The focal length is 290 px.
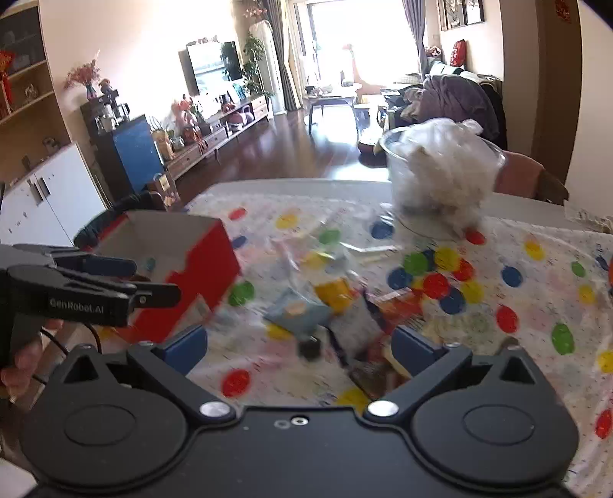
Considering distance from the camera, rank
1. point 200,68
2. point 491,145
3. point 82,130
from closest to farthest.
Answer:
1. point 491,145
2. point 82,130
3. point 200,68

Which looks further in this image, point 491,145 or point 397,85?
point 397,85

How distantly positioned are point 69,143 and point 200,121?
1.731 meters

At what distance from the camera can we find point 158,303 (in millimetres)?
186

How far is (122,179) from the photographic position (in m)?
1.987

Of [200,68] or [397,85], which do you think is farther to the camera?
[397,85]

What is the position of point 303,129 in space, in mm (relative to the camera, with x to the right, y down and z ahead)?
(36, -1796, 3606)

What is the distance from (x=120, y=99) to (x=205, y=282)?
269.4 cm

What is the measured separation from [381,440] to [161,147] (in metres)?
2.897

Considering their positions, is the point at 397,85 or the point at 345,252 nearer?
the point at 345,252

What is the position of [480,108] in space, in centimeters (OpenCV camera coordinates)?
(111.7, -95.1, 132.8)

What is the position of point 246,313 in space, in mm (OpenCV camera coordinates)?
(-79, 77, 411)

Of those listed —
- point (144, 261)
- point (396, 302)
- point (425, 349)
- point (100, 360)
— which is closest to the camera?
point (100, 360)

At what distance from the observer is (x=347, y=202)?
594mm

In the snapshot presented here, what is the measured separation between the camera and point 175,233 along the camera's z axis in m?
0.491

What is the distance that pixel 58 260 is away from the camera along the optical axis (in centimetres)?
17.2

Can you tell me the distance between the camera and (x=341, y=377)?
314 millimetres

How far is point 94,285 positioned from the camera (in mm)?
144

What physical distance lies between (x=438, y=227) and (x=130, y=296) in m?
0.487

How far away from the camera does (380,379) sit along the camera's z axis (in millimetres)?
273

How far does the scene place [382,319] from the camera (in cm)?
30.5

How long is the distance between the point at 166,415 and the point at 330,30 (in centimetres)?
500.7

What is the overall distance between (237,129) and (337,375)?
3.766m
